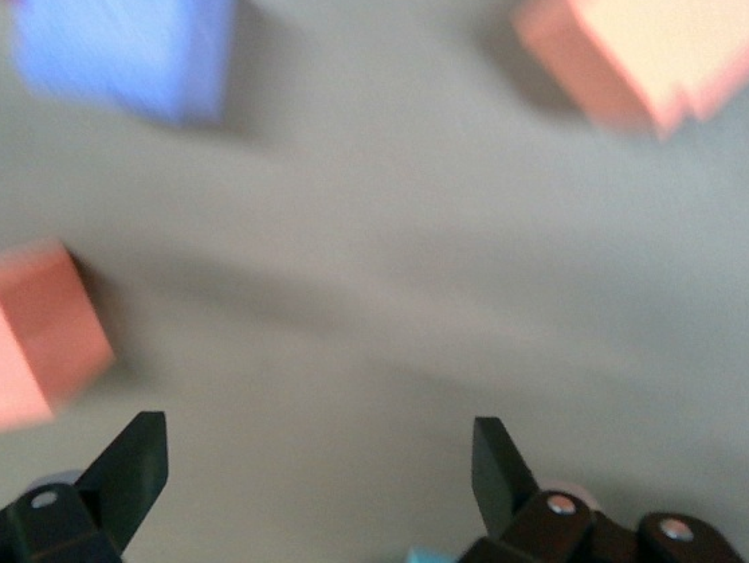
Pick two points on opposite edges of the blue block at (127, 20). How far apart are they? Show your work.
Actual size: about 8.4 cm
Endpoints: (18, 5), (232, 36)
Apparent size = sqrt((232 - 18)^2 + (36 - 5)^2) = 216 px
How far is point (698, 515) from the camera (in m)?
0.300
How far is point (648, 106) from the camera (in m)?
0.184
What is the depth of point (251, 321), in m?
0.275
